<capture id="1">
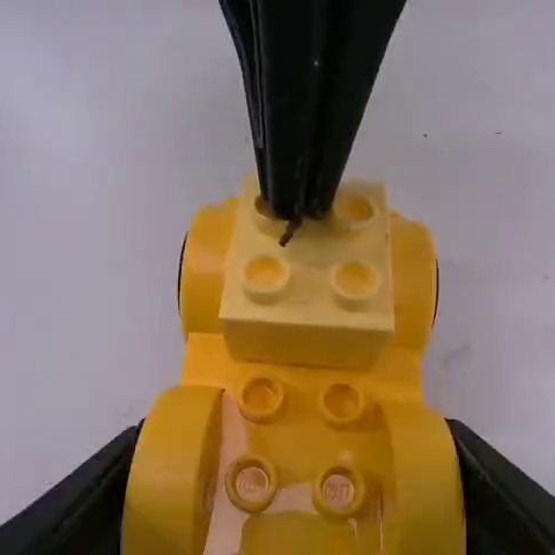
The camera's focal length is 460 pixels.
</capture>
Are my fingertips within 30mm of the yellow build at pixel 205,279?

nope

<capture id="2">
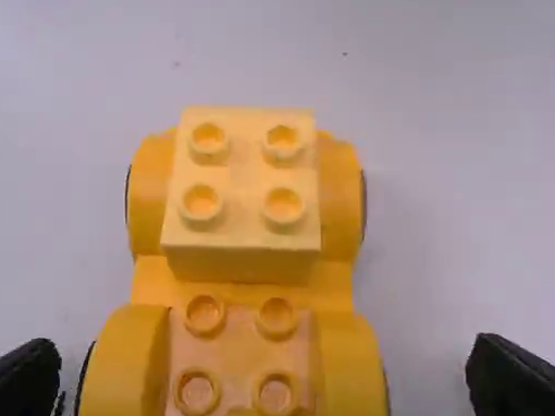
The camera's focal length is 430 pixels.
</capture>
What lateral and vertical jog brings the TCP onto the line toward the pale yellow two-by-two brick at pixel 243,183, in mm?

Translate 5mm to the left and 37mm up.

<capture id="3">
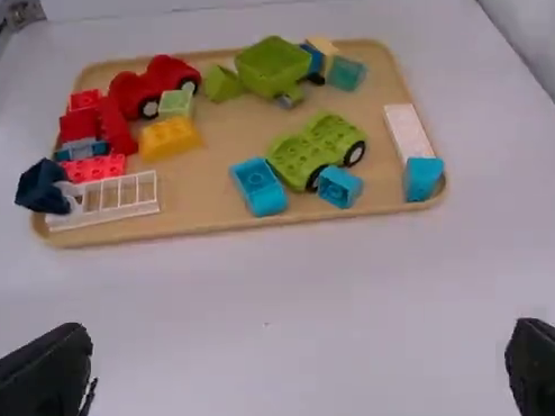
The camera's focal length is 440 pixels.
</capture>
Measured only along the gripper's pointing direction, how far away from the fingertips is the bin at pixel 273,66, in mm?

Looks like 411mm.

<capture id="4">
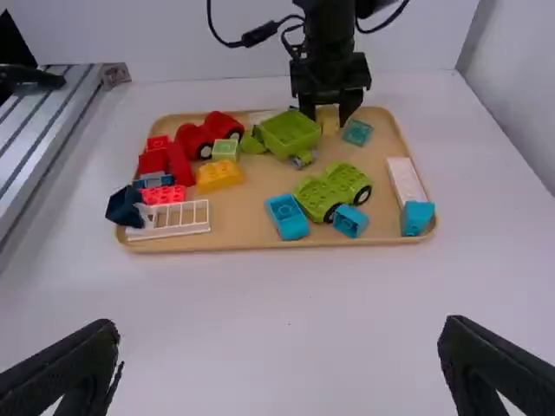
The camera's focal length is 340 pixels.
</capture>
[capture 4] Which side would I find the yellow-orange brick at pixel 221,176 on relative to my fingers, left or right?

Left, I think.

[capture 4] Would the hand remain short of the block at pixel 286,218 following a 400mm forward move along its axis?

nope

